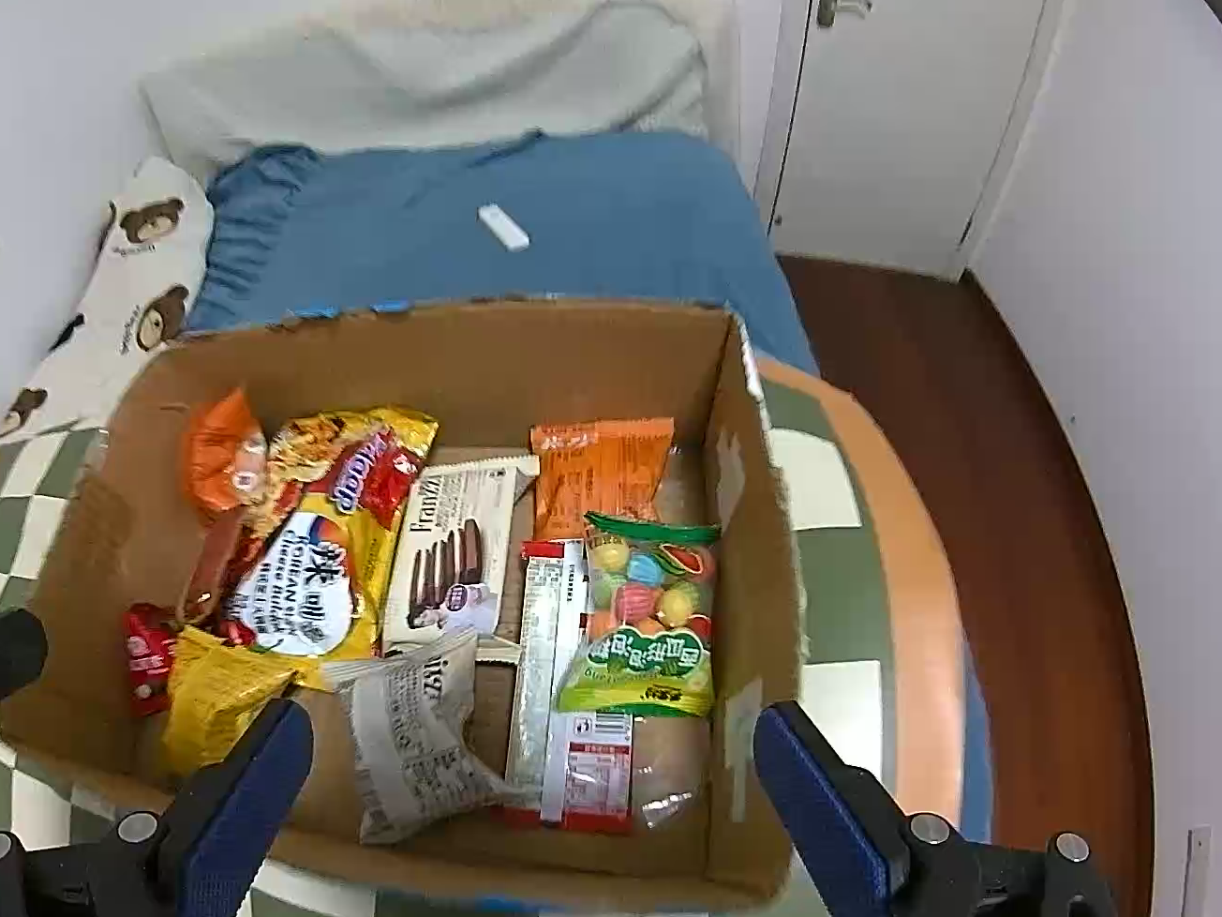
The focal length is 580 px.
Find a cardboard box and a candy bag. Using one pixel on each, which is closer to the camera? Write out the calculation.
Cardboard box: at (496, 370), depth ≈ 29.8 cm
Candy bag: at (641, 658), depth ≈ 23.4 cm
Compare the depths: 23.4 < 29.8
Answer: candy bag
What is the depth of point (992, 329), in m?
1.463
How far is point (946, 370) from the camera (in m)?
1.384
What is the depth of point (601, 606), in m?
0.258
